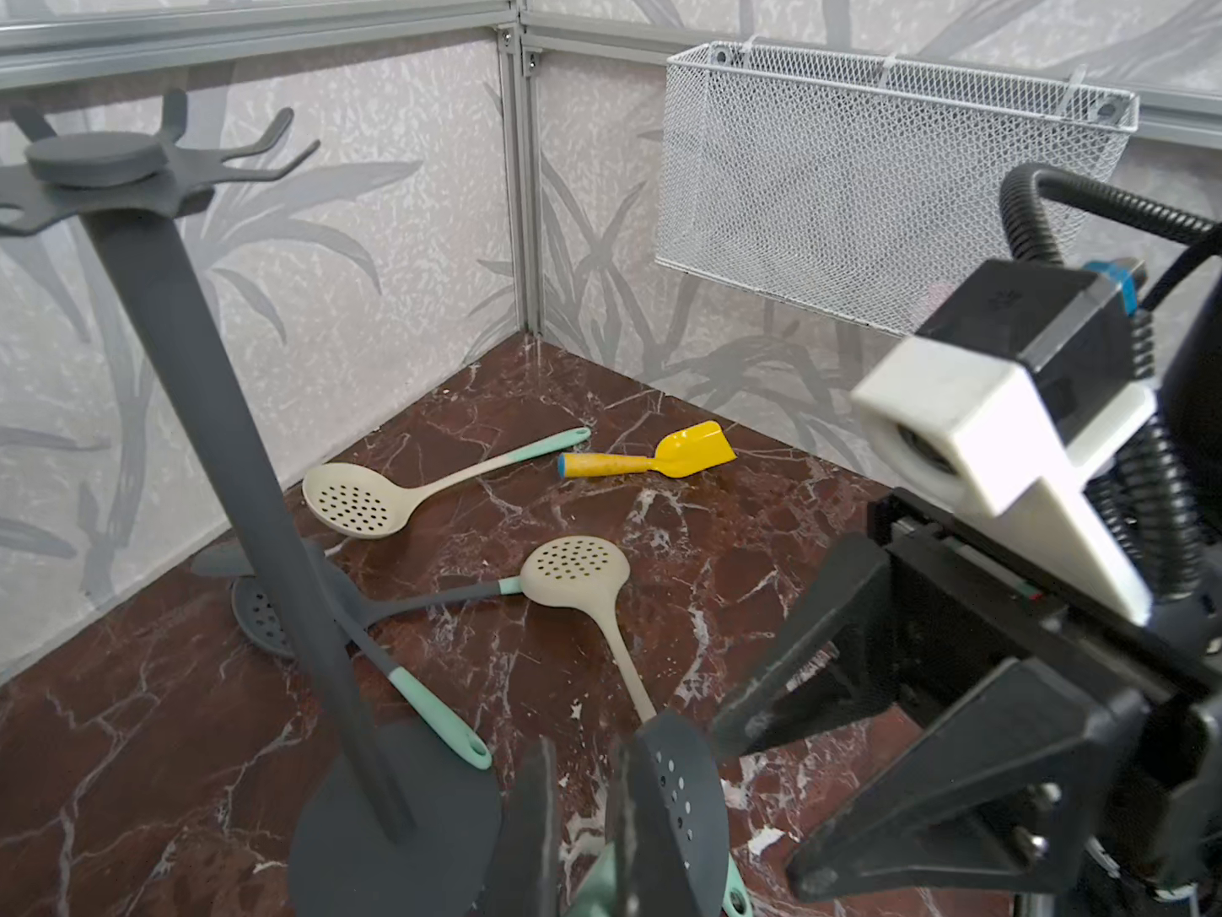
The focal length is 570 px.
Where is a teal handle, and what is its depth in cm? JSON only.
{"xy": [460, 738], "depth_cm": 42.1}
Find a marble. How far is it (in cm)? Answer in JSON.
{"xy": [89, 822], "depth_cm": 39.1}
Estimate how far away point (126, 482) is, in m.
0.520
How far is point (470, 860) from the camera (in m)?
0.381
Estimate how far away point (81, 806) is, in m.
0.398
